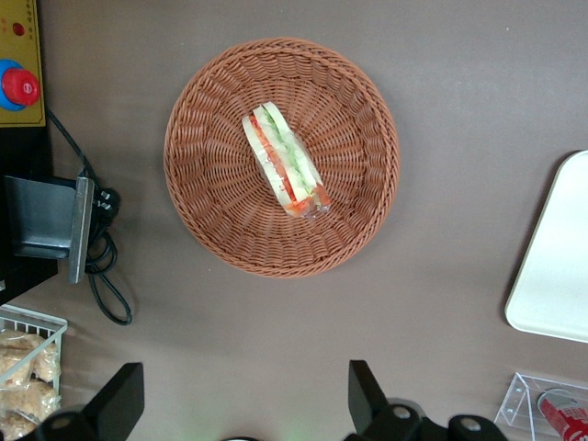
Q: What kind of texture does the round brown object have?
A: A woven wicker texture
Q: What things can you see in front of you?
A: I can see a wrapped sandwich in a round wicker basket, a white tray, a red can in a clear holder, a white basket of packaged food, a black cable, and a yellow panel with a red button.
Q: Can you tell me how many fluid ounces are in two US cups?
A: 16 fluid ounces
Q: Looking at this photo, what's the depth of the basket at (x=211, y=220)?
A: about 49.0 cm
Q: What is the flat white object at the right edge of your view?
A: A white tray
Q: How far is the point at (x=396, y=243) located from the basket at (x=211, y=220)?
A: about 26.2 cm
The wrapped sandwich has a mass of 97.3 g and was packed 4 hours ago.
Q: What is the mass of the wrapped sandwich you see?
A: The wrapped sandwich has a mass of 97.3 g.
